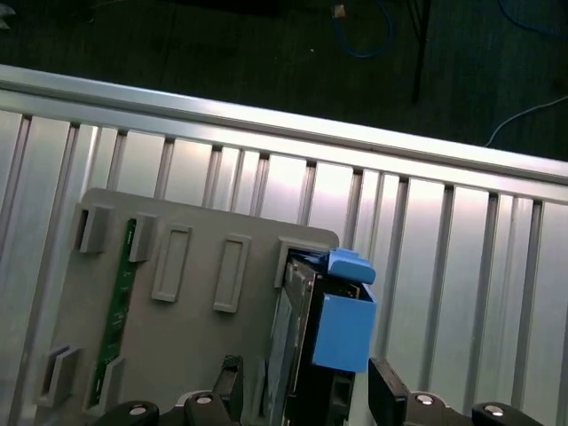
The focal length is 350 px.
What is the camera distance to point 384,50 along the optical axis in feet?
3.79

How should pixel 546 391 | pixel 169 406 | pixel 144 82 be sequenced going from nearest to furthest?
1. pixel 169 406
2. pixel 546 391
3. pixel 144 82

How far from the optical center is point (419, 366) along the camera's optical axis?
0.29 m

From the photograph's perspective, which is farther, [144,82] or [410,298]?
[144,82]

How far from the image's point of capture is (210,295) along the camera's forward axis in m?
0.27

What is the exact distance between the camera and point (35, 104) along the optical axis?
11.19 inches

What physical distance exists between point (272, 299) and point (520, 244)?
0.22 m

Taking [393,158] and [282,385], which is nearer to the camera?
[282,385]

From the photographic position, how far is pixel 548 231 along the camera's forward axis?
29.9cm

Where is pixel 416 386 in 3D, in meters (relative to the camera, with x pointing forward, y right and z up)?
(0.286, 0.109, -0.139)

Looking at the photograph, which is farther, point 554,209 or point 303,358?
point 554,209

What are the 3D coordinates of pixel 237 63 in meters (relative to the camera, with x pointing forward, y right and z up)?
(1.131, -0.152, 0.498)

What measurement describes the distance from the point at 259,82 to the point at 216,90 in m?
0.14

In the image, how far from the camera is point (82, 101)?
291mm

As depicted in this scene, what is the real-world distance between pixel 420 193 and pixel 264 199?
0.433ft

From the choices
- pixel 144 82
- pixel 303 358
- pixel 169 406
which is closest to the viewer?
pixel 303 358

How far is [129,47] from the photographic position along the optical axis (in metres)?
1.12

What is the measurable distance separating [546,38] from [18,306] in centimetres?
158.7

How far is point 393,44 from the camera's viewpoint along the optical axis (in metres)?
1.16

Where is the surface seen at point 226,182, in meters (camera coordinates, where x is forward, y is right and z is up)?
(0.288, -0.047, 0.029)

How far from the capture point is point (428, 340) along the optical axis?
289 millimetres

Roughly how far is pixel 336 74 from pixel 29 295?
1.08 meters

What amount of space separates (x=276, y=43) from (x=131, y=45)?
468 mm
